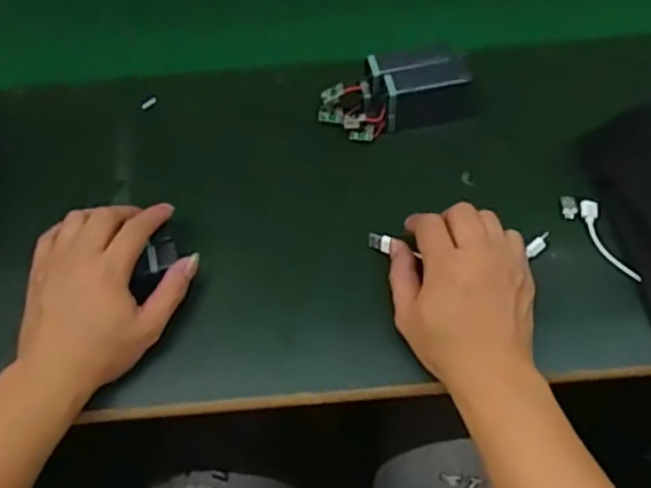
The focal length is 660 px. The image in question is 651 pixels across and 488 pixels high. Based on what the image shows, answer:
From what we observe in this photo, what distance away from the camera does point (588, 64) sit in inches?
22.69

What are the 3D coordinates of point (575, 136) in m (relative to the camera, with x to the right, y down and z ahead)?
(0.216, -0.092, 0.568)

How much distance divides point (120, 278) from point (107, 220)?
52 mm

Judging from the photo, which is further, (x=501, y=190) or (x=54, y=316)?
(x=501, y=190)

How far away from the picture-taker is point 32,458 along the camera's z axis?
0.433m

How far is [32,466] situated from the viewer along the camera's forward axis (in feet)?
1.421

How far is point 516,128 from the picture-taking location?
58.0cm

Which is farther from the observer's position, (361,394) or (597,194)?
(597,194)

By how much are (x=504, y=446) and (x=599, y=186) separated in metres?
0.250

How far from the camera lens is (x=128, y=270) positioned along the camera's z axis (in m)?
0.487

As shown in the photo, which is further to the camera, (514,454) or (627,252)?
(627,252)

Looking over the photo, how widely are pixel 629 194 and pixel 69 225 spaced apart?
443 mm

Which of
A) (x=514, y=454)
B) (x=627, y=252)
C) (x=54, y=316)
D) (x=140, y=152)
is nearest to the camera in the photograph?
(x=514, y=454)

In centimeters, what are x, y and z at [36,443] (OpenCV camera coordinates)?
(-19.1, 13.2, 43.4)

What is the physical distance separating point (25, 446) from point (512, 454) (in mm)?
314

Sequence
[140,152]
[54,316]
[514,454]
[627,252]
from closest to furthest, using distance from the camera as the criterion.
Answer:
[514,454]
[54,316]
[627,252]
[140,152]

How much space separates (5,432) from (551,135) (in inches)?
18.93

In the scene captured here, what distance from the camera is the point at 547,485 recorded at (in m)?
0.392

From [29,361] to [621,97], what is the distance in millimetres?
511

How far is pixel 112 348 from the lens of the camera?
0.463 meters

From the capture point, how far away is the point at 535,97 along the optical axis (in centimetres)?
58.0

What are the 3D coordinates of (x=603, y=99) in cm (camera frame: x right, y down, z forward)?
(23.9, -12.4, 56.5)

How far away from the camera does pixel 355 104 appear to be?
23.75 inches
